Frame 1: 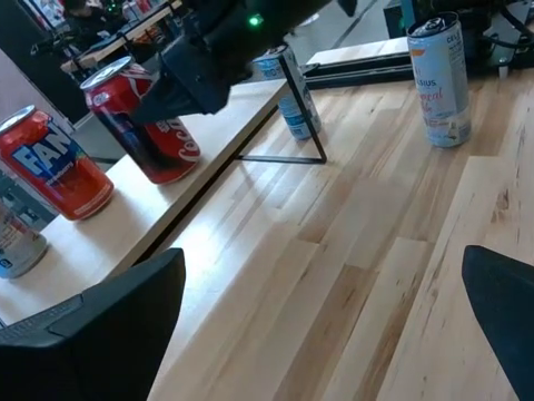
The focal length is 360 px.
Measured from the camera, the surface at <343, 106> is 0.668 m away.
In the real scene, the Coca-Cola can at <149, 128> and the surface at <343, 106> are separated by 0.415 m, point to point.
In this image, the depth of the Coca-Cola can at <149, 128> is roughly 0.360 m.
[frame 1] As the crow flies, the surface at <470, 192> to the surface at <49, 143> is 0.455 m.
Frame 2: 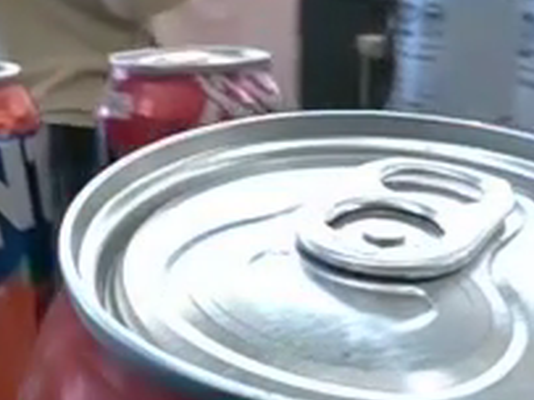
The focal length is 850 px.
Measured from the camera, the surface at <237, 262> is 0.077 m away.
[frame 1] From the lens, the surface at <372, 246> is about 0.407 m away.
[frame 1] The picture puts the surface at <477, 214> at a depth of 0.374 m.
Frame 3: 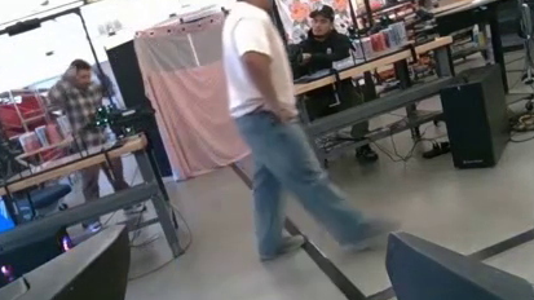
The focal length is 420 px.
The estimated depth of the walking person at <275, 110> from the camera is 1.955 m.
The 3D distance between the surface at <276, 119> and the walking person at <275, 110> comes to 0.050 m.
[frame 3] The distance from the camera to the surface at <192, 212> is 3.748 m.
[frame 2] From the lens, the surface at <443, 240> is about 0.079 m away.
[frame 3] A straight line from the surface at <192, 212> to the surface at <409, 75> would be 2.169 m long.
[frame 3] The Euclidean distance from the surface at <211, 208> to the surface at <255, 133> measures 1.830 m.
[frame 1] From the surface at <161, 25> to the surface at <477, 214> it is 3.980 m.
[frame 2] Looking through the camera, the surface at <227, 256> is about 0.078 m away.
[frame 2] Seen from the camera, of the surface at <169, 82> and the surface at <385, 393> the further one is the surface at <169, 82>.
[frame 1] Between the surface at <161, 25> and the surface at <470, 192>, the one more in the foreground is the surface at <470, 192>.
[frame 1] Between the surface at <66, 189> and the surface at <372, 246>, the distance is 0.344 m.
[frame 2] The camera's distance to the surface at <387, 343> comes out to 0.067 m.
